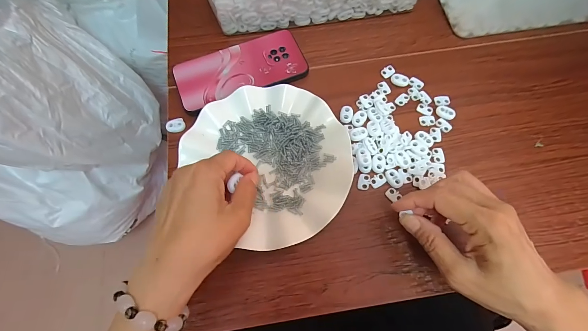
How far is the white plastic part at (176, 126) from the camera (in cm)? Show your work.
Opposite edges: (165, 125), (185, 125)
Actual span across the view ≈ 2.5 cm
Apparent span = 185 - 165 = 20 px
Focal length ≈ 280 px
Distance = focal length × actual span / apparent span = 280 × 2.5 / 20 = 35.0 cm
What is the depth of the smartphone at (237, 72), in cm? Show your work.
Opposite edges: (177, 89), (300, 50)
Actual span across the view ≈ 16.8 cm
Apparent span = √((300 - 177)² + (89 - 50)²) = 129 px
Distance = focal length × actual span / apparent span = 280 × 16.8 / 129 = 36.5 cm
